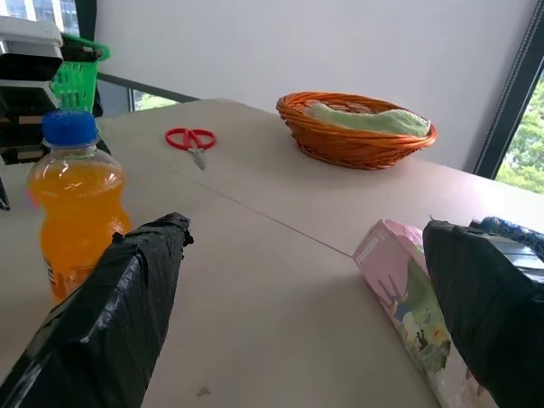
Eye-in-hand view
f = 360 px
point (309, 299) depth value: 299 mm
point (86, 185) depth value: 210 mm
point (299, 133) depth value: 597 mm
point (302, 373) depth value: 235 mm
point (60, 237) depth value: 220 mm
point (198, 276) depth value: 311 mm
